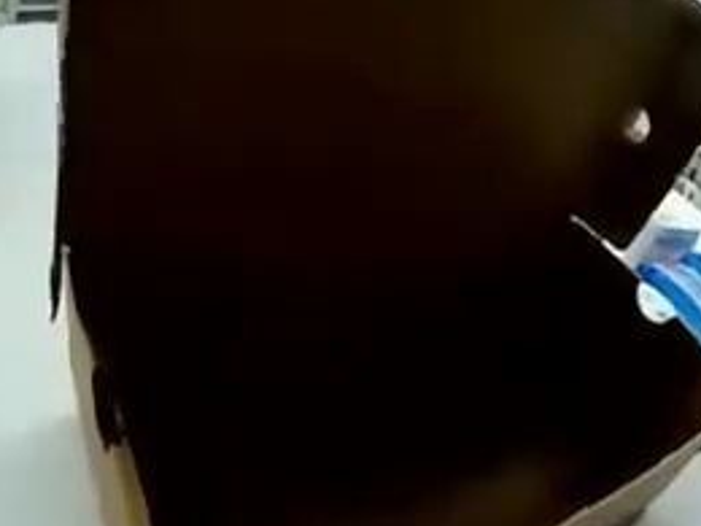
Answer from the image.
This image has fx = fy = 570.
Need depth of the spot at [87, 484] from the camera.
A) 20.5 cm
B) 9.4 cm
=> A)
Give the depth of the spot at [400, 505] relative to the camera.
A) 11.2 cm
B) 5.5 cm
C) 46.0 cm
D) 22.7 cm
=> D)
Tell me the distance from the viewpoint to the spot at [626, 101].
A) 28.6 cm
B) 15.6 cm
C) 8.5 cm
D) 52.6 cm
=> A)
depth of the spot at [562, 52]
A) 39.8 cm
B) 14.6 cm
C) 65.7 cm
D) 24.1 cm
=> D)
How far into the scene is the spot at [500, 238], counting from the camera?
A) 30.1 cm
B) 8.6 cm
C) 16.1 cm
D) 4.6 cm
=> A)
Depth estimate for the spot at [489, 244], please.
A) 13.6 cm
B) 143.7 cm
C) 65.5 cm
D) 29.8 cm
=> D)
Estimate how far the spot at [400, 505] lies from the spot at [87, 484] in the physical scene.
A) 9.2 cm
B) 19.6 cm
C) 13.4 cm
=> C)
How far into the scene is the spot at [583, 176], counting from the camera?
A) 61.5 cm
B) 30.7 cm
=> B)
